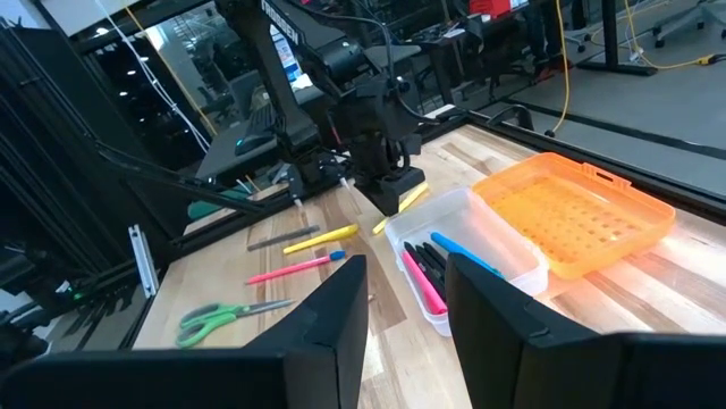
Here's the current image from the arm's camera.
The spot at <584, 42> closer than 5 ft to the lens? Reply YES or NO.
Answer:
NO
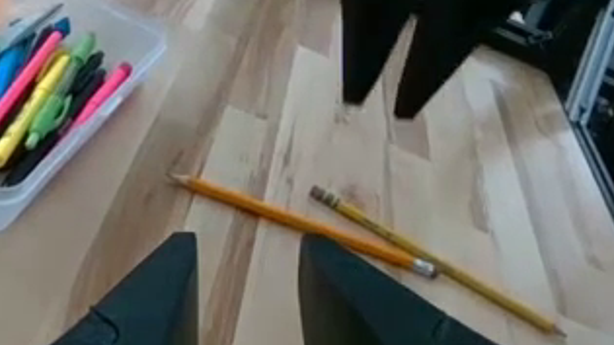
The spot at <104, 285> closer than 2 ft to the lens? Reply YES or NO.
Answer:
YES
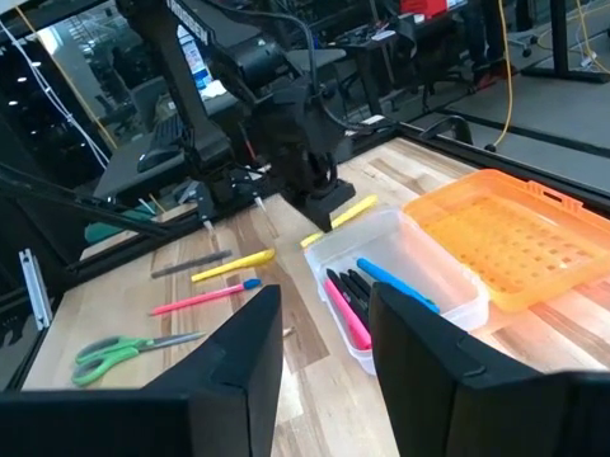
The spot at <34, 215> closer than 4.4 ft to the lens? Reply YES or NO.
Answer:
YES
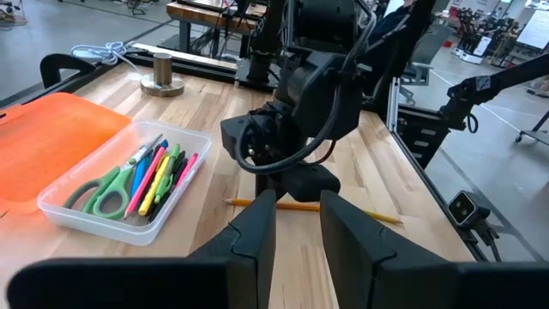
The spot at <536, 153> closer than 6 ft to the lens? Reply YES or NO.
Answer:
NO
